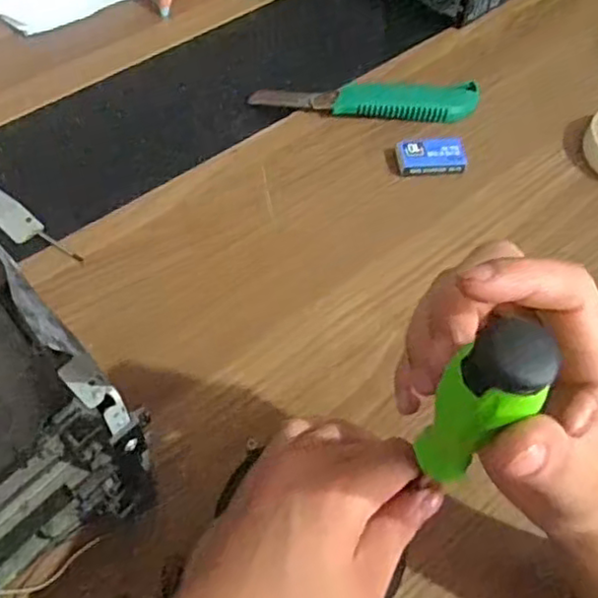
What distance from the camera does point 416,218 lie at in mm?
536

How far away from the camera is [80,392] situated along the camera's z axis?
0.277 m

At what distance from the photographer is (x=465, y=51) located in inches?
25.60

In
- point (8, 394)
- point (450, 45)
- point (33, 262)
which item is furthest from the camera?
point (450, 45)

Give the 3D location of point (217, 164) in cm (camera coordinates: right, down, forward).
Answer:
(-6.9, -11.3, 55.1)

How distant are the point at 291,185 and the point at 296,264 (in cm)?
7.5

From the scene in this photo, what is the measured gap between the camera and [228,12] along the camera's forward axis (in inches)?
25.91

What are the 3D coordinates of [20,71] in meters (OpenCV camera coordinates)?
(-0.255, -0.209, 0.592)

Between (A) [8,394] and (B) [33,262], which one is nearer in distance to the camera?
(A) [8,394]

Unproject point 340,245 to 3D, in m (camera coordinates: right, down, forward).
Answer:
(0.031, -0.042, 0.519)

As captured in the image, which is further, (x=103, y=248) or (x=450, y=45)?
(x=450, y=45)

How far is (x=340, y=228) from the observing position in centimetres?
52.7

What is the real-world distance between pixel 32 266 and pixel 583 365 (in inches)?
14.93

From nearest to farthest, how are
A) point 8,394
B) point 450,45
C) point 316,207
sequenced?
point 8,394 → point 316,207 → point 450,45

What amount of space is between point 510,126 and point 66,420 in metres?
0.477

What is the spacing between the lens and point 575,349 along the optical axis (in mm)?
240

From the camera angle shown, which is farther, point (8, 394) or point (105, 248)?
point (105, 248)

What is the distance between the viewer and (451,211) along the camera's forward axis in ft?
1.777

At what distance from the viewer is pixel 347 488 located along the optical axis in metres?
0.284

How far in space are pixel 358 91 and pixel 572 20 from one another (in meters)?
0.260

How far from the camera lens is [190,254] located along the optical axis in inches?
19.91

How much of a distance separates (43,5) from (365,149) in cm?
35.5
